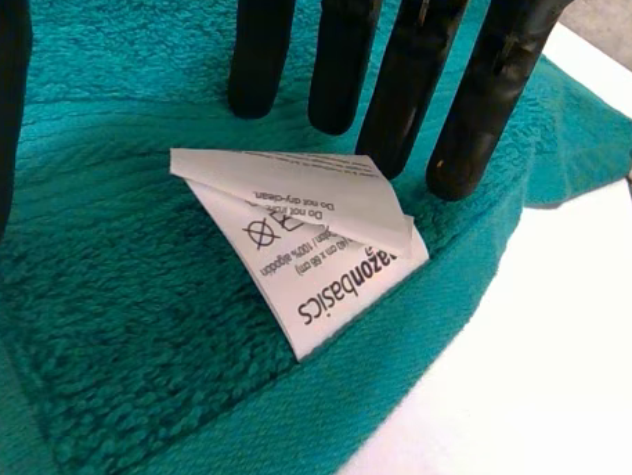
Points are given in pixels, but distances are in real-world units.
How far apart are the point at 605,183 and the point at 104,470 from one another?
268 mm

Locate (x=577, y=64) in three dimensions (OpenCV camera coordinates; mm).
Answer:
(219, -146, 476)

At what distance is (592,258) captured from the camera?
8.48 inches

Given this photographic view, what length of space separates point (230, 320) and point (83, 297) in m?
0.029

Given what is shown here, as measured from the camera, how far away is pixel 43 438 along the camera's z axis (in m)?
0.084

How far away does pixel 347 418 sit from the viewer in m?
0.111

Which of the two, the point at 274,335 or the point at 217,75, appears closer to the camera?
the point at 274,335

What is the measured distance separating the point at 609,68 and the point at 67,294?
1.878ft

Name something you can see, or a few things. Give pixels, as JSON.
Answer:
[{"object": "white printed care label", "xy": [304, 244]}]

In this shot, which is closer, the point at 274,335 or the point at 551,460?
the point at 274,335

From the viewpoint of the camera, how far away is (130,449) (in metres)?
0.088

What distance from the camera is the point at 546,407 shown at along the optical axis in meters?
0.146

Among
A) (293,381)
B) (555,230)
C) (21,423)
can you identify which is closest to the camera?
(21,423)

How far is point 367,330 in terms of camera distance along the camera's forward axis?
4.97 inches

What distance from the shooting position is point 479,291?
0.164 metres

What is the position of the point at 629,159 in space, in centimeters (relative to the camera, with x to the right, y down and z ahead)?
(17.0, -4.2, 31.1)

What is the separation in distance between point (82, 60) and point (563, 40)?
506 millimetres

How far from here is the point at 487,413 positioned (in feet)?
0.440
